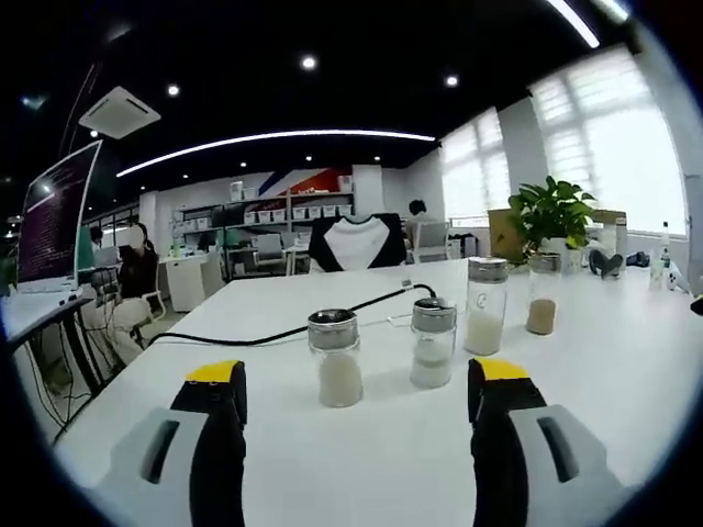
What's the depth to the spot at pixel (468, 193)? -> 332.4 cm
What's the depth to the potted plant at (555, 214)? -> 59.2 cm
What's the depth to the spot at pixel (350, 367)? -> 19.0 cm
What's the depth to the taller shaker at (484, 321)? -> 24.7 cm
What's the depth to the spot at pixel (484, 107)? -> 243.8 cm
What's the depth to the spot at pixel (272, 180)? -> 484.4 cm
